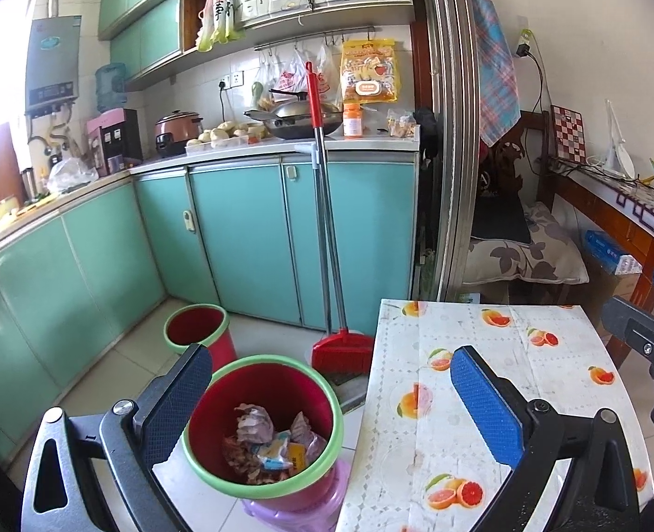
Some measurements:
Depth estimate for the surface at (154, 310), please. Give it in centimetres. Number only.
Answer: 135.2
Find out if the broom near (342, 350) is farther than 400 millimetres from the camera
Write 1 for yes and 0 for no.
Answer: 1
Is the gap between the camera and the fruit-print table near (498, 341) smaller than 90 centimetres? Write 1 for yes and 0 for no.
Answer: 1
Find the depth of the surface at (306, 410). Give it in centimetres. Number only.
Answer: 48.4
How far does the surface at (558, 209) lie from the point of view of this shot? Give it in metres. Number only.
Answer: 1.055
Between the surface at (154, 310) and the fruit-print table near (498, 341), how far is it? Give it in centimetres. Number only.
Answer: 155.7
